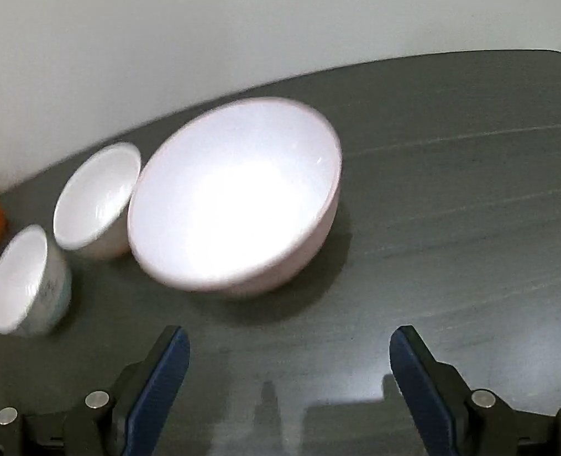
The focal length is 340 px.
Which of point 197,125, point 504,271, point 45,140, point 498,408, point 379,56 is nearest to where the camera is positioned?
point 498,408

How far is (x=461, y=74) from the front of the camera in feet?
1.052

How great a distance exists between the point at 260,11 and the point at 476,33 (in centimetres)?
25.7

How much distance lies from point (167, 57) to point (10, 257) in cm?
29.3

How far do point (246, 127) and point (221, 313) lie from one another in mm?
143

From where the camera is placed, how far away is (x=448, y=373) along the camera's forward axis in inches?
3.12

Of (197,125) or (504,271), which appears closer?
(504,271)

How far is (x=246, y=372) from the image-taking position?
0.229m

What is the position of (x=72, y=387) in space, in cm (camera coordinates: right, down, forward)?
(-20.0, 15.2, 25.7)

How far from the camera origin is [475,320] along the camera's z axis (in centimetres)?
20.2

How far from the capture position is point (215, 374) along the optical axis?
23.3cm

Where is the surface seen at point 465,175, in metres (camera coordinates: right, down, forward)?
(0.157, -0.045, 0.258)

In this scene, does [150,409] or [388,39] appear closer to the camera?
[150,409]

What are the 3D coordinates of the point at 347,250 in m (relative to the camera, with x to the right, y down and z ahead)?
(0.051, 0.017, 0.255)

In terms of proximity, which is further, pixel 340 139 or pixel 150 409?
pixel 340 139

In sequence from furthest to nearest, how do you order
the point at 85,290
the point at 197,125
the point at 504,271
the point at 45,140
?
1. the point at 45,140
2. the point at 85,290
3. the point at 197,125
4. the point at 504,271

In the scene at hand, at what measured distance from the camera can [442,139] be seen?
0.926 feet

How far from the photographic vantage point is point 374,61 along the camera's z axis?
0.363 meters

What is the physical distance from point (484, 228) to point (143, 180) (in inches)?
10.35

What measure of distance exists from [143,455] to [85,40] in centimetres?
41.9

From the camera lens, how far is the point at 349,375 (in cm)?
21.0

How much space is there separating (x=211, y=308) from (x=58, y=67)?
359 mm

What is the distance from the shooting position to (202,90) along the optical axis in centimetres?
39.4
